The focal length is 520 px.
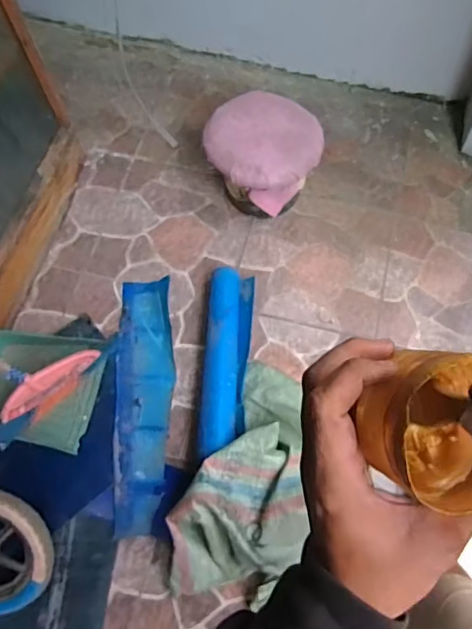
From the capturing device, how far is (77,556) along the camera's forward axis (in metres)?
1.24

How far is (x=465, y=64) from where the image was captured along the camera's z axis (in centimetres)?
156.0

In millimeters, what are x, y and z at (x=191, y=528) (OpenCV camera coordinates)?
(-86, 439, 1128)

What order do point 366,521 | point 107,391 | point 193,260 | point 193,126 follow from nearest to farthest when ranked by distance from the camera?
point 366,521, point 107,391, point 193,260, point 193,126

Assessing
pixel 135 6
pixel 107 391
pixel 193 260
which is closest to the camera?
pixel 107 391

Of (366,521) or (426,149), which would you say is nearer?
(366,521)

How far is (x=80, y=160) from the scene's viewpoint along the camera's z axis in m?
1.67

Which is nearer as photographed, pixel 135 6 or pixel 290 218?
pixel 290 218

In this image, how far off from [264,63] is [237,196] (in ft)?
2.23

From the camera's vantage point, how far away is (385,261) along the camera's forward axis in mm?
1497

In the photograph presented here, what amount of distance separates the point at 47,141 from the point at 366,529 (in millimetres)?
1438

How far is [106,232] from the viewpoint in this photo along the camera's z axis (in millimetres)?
1573

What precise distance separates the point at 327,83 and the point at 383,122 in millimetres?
255

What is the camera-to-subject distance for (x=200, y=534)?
3.720ft

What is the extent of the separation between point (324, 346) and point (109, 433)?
22.97 inches

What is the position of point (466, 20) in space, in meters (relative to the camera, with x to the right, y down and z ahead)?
(0.688, -0.881, 1.442)

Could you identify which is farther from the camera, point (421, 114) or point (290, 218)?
point (421, 114)

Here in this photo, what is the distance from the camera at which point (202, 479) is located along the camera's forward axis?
114.3cm

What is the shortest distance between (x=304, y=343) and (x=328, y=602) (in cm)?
116.9

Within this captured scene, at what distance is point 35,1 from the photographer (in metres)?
1.90

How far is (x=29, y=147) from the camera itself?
137.2 cm

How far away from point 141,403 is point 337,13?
137.0 centimetres

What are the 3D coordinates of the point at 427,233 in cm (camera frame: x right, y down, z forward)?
(58.5, -24.9, 152.3)
